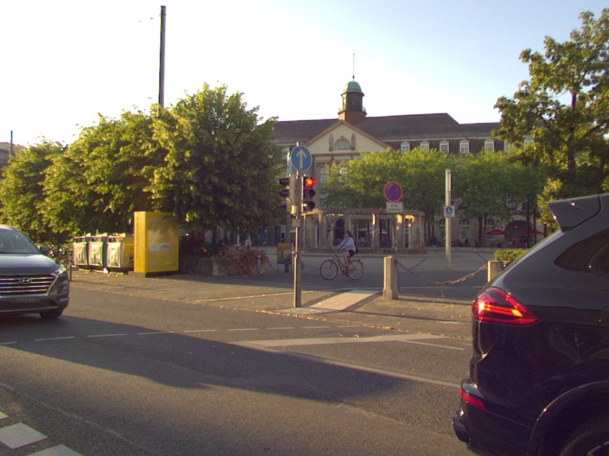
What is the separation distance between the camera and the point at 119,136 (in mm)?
24007

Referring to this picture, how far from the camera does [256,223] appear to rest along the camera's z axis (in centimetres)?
2177

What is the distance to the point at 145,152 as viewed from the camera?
2149 cm

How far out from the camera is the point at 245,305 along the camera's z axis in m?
13.1

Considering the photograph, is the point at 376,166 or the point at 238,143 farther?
the point at 376,166

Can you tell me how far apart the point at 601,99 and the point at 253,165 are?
41.7 feet

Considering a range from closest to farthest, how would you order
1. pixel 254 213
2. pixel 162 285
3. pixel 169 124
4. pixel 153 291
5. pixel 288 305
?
1. pixel 288 305
2. pixel 153 291
3. pixel 162 285
4. pixel 254 213
5. pixel 169 124

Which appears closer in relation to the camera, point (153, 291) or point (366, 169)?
point (153, 291)

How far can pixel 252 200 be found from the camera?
20.1m

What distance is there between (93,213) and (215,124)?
9894 millimetres

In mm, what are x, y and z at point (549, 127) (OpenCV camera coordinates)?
(7350, -2935, 15522)

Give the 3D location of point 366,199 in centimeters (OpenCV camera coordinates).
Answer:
(746, -332, 6283)

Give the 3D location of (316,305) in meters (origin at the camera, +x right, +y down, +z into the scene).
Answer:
(0.29, 1.84, 13.00)

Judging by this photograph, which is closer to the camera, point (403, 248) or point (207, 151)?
point (207, 151)

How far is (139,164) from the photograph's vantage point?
22759mm

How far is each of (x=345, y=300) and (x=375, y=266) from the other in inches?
679

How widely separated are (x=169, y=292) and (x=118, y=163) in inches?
355

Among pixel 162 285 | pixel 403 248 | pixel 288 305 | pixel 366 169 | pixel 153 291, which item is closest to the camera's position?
pixel 288 305

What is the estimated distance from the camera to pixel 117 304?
41.9ft

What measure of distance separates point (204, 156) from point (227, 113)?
84.9 inches

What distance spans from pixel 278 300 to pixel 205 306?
6.10 ft

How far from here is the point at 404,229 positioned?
41.4m

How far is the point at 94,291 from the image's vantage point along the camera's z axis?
54.8 feet
